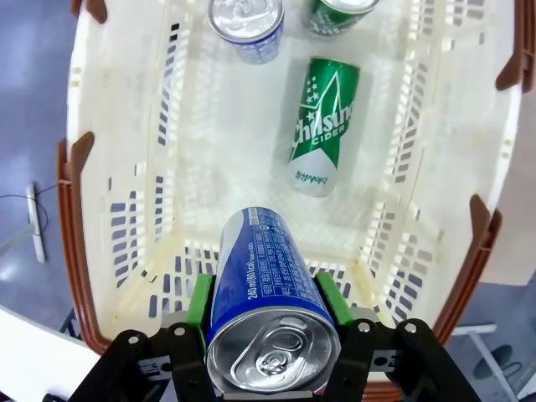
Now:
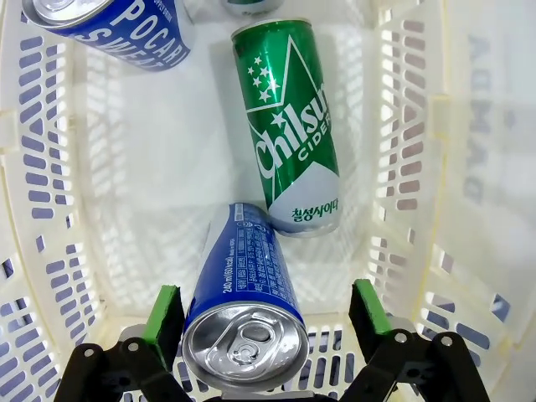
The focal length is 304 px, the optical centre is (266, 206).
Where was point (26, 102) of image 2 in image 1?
[168, 65]
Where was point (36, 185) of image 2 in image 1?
[162, 121]
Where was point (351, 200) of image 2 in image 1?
[366, 175]
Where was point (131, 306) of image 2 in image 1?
[194, 225]
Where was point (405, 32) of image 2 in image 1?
[418, 70]
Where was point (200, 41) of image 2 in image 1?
[286, 49]
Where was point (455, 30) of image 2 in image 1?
[441, 76]
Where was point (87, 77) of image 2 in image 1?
[199, 56]
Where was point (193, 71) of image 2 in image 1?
[277, 69]
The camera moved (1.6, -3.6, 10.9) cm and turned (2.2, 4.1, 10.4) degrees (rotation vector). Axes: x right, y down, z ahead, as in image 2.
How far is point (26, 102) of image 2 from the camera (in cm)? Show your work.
Same point in image 1: (168, 65)
Lens distortion: too large to triangulate
Depth: about 13.3 cm
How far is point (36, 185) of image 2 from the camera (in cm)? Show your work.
Same point in image 1: (162, 121)
Lens distortion: too large to triangulate
Depth: about 15.1 cm
